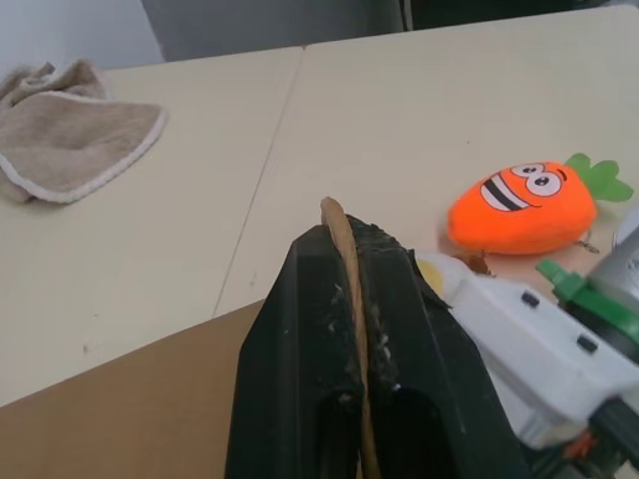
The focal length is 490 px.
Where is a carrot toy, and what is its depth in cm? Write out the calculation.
Position in the image: (531, 209)
Opposite edges: (448, 224), (632, 189)
Apparent size = √((632 - 448)² + (224 - 189)²) = 187 px
Actual size ≈ 12.0 cm
Distance = focal length · actual size / apparent size = 490 · 12.0 / 187 = 31.4 cm
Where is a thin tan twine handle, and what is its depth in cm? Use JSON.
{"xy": [333, 217], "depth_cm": 9.0}
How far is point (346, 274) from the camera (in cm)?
7.2
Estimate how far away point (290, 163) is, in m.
0.471
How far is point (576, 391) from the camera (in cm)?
12.3
